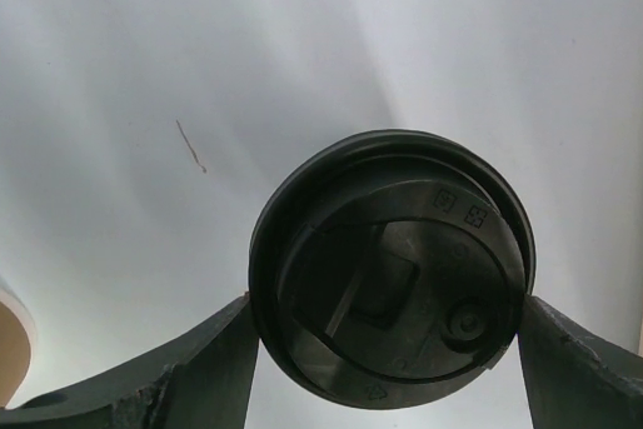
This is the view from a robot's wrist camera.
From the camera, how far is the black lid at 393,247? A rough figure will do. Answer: About 127mm.
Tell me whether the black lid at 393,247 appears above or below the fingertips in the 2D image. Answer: Above.
